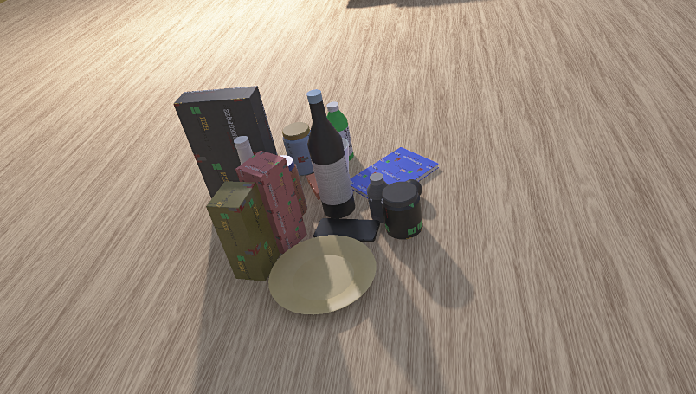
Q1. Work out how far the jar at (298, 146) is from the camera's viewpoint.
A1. about 1.32 m

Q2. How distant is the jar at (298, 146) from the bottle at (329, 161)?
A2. about 0.22 m

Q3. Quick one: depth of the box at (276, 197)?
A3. about 1.07 m

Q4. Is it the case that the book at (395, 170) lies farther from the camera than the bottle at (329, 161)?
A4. yes

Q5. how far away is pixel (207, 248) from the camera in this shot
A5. about 1.21 m

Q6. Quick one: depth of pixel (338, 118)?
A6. about 1.33 m

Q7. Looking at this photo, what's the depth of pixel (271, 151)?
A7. about 1.23 m

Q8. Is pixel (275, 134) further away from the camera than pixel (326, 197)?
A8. yes

